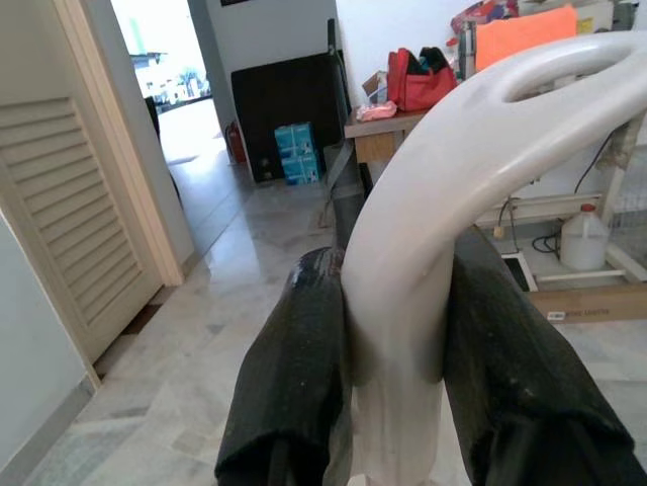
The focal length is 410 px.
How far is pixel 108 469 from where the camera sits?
3.504ft

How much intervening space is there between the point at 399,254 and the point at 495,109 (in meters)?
0.027

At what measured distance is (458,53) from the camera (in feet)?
4.002

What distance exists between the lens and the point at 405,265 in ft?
0.205

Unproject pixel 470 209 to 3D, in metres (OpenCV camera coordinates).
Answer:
(0.021, -0.004, 0.058)

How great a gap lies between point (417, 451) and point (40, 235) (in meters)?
1.549

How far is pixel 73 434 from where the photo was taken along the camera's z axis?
1.194 metres

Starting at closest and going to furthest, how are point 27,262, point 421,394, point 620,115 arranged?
point 620,115, point 421,394, point 27,262

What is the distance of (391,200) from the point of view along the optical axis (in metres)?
0.066

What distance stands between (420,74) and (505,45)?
0.247m

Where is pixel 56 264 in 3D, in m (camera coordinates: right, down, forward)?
(-0.897, 0.098, 1.365)

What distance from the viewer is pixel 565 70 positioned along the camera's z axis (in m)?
0.066

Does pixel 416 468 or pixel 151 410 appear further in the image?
pixel 151 410

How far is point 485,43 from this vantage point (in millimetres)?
1139

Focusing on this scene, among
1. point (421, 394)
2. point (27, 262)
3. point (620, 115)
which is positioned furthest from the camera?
point (27, 262)

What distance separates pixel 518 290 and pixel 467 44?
129.0 cm

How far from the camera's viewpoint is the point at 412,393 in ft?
0.268

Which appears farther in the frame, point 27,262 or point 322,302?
point 27,262

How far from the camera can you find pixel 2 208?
3.625 ft

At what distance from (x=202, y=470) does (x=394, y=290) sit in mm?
1162

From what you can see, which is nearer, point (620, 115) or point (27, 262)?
point (620, 115)

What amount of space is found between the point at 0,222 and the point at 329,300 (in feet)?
4.422

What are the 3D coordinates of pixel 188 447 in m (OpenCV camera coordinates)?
(-0.360, 0.565, 1.086)
